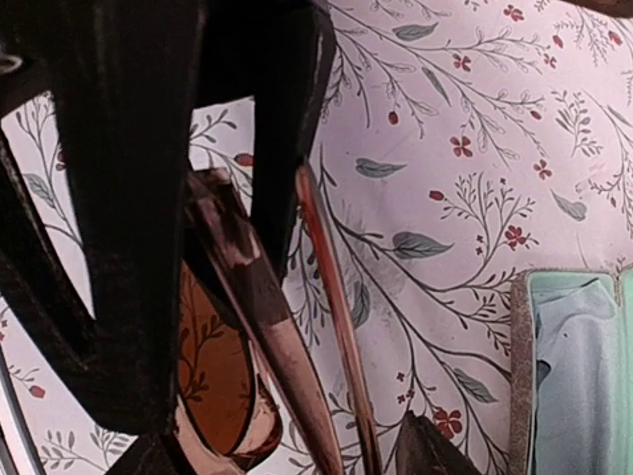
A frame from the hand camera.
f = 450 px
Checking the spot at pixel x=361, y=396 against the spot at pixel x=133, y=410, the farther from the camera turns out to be the spot at pixel x=361, y=396.
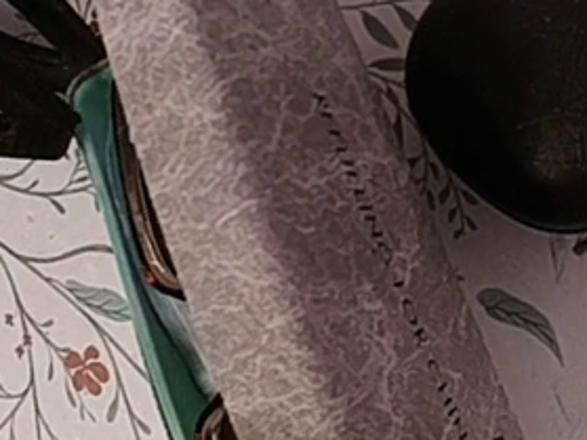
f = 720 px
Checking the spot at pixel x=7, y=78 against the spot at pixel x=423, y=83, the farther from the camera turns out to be the spot at pixel x=7, y=78.
